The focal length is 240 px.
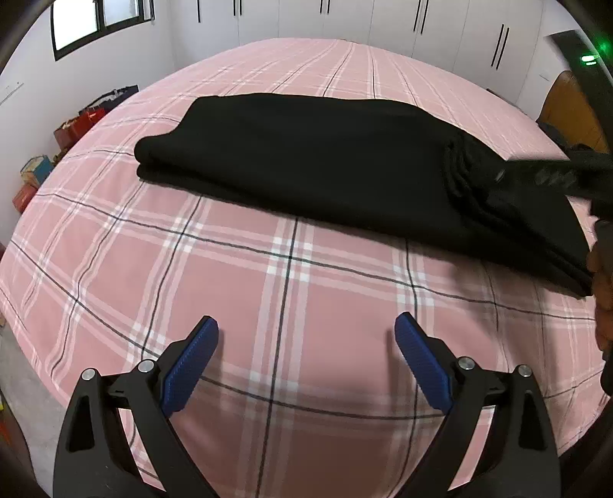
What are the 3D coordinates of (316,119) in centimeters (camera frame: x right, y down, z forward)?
(1.1, -12.3, 20.0)

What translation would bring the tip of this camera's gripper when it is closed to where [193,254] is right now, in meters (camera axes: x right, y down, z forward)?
(-0.067, -0.032, 0.002)

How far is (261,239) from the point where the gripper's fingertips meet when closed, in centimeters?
4.9

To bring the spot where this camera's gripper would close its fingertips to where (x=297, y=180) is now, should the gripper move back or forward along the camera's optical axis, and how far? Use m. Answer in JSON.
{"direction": "forward", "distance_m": 0.026}

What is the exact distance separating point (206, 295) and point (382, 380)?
10.2 centimetres

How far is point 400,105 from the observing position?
0.214m

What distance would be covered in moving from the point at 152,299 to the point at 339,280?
0.357ft

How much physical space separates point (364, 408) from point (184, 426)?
8.8 cm

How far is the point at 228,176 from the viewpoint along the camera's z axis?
154mm

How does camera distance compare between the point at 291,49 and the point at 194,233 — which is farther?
the point at 291,49

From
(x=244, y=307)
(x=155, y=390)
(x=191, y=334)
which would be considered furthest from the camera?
(x=244, y=307)

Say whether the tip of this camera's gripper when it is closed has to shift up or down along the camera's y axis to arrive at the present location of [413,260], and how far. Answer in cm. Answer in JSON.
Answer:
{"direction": "up", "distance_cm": 2.8}

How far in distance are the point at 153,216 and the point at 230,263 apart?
0.079 m

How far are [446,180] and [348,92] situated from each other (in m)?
0.222

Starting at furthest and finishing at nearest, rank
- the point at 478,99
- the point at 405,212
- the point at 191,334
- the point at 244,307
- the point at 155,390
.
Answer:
the point at 478,99 > the point at 405,212 > the point at 244,307 > the point at 191,334 > the point at 155,390

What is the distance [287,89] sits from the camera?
0.289m

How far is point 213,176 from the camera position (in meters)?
0.154

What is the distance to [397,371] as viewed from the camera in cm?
10.2

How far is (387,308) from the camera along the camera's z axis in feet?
0.396

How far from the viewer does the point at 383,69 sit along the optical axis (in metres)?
0.440

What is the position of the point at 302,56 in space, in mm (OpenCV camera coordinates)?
(-5, -501, 465)

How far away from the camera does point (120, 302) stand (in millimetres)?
111

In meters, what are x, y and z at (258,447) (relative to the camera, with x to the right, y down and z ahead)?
(-0.021, 0.091, 0.079)

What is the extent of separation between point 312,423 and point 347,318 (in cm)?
5.6

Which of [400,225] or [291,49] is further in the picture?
[291,49]

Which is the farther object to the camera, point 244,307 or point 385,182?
point 385,182

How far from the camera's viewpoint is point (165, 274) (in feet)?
0.408
